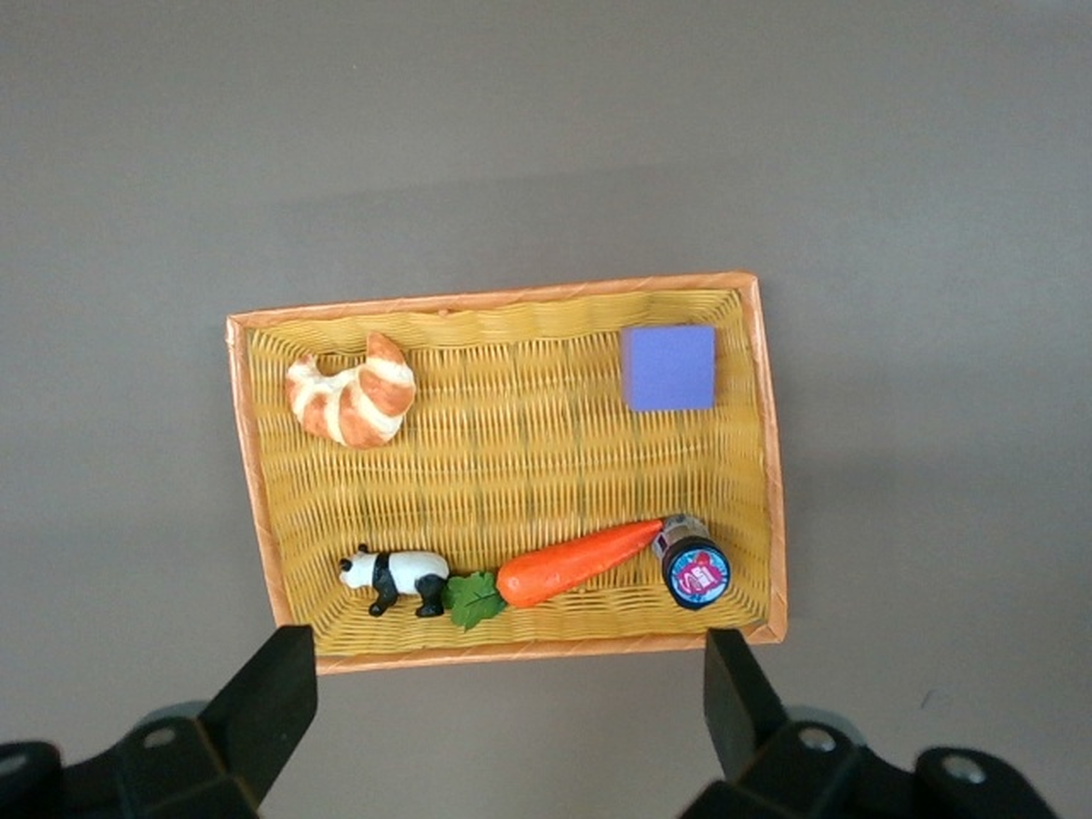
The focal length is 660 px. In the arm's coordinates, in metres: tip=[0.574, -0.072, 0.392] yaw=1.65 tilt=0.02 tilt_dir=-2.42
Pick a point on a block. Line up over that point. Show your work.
Block: at (669, 371)
Going straight down, the gripper lands at: (544, 456)
Offset right in the image ≈ 0.094 m
Offset up in the image ≈ 0.070 m
Image right, in the arm's axes = (cos(yaw), sin(yaw)) = (cos(1.65), sin(1.65)) = (-0.079, 0.997)
Image up, in the arm's axes = (-sin(yaw), cos(yaw)) = (-0.997, -0.079)
Move = offset right × image right + offset up × image up = 0.094 × (-0.079, 0.997) + 0.070 × (-0.997, -0.079) = (-0.077, 0.088) m
Target = tip + move = (0.574, -0.072) + (-0.077, 0.088) = (0.497, 0.016) m
Distance to move = √((-0.077)² + 0.088²) = 0.117 m
Lined up to begin with (within 0.02 m)? 0.117 ≥ 0.02, so no
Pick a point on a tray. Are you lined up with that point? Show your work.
Tray: at (521, 453)
Going straight down, the gripper lands at: (544, 456)
Offset right in the image ≈ -0.020 m
Offset up in the image ≈ 0.004 m
Image right, in the arm's axes = (cos(yaw), sin(yaw)) = (cos(1.65), sin(1.65)) = (-0.079, 0.997)
Image up, in the arm's axes = (-sin(yaw), cos(yaw)) = (-0.997, -0.079)
Move = offset right × image right + offset up × image up = -0.020 × (-0.079, 0.997) + 0.004 × (-0.997, -0.079) = (-0.002, -0.020) m
Target = tip + move = (0.574, -0.072) + (-0.002, -0.020) = (0.572, -0.092) m
Distance to move = √((-0.002)² + (-0.020)²) = 0.02010 m
Lined up (within 0.02 m)? 0.02010 ≥ 0.02, so no
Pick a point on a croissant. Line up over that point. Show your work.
Croissant: at (354, 408)
Going straight down, the gripper lands at: (544, 456)
Offset right in the image ≈ -0.143 m
Offset up in the image ≈ 0.046 m
Image right, in the arm's axes = (cos(yaw), sin(yaw)) = (cos(1.65), sin(1.65)) = (-0.079, 0.997)
Image up, in the arm's axes = (-sin(yaw), cos(yaw)) = (-0.997, -0.079)
Move = offset right × image right + offset up × image up = -0.143 × (-0.079, 0.997) + 0.046 × (-0.997, -0.079) = (-0.035, -0.146) m
Target = tip + move = (0.574, -0.072) + (-0.035, -0.146) = (0.539, -0.218) m
Distance to move = √((-0.035)² + (-0.146)²) = 0.150 m
Lined up to begin with (within 0.02 m)? 0.150 ≥ 0.02, so no
